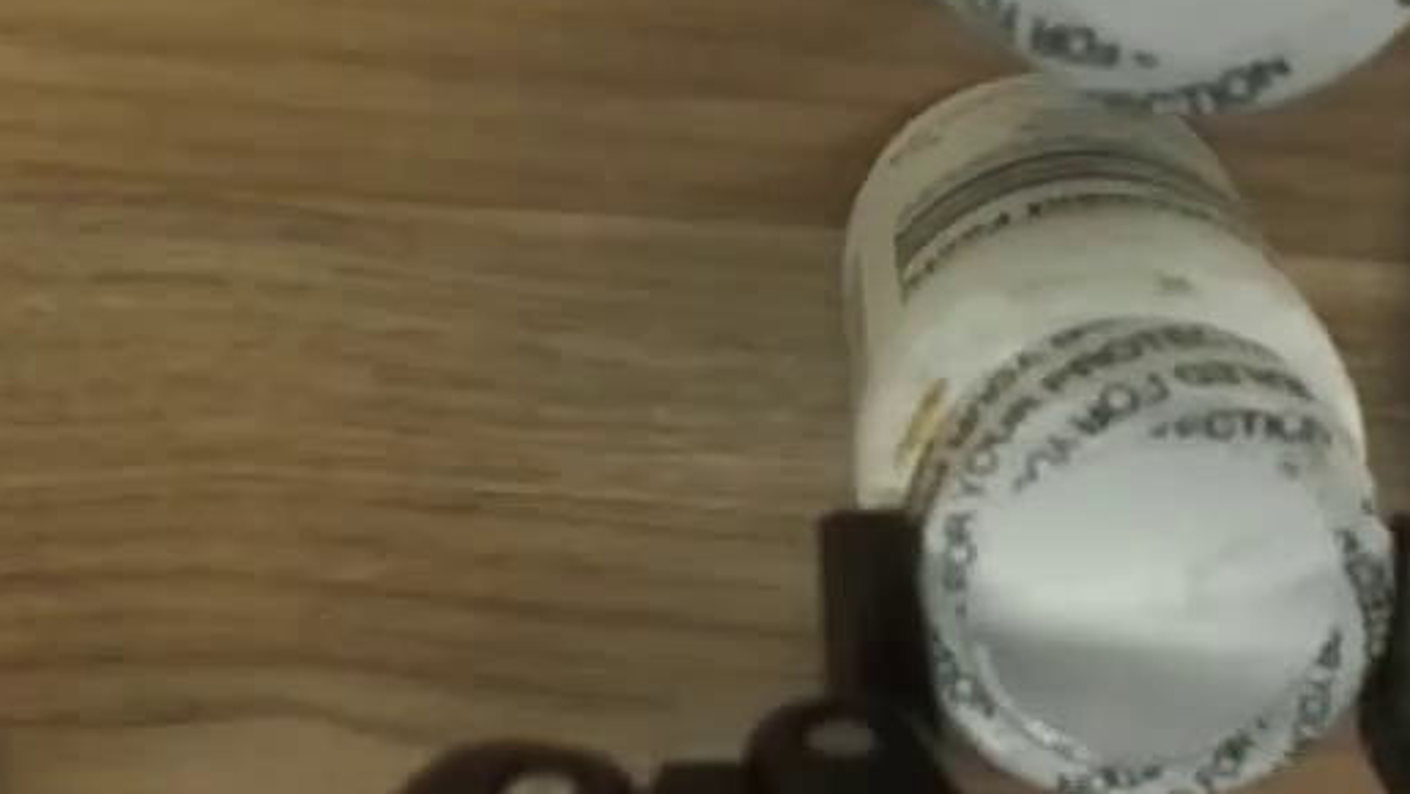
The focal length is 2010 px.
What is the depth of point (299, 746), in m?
0.27
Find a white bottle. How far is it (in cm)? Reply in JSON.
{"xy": [1101, 387], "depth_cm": 15.9}
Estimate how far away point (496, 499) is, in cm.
25.0
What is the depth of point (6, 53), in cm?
22.6
